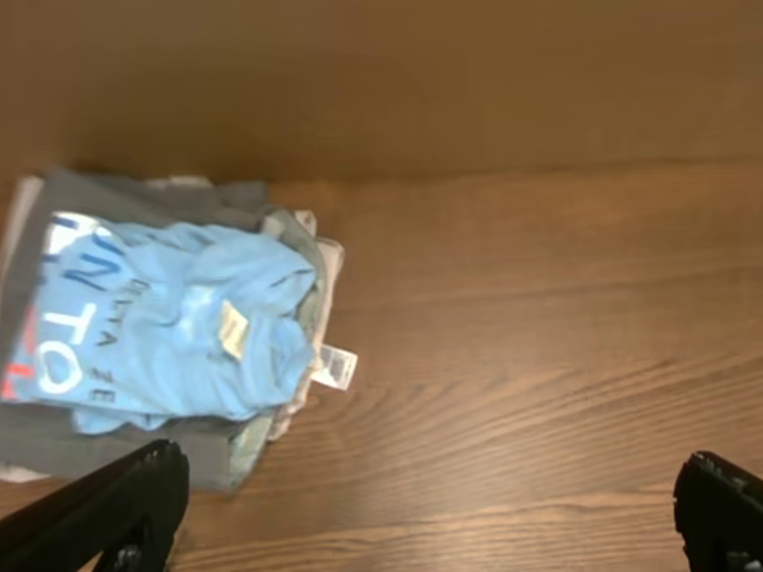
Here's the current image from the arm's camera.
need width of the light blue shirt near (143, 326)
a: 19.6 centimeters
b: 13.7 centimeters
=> a
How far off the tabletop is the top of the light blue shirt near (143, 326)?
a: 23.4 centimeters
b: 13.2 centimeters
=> b
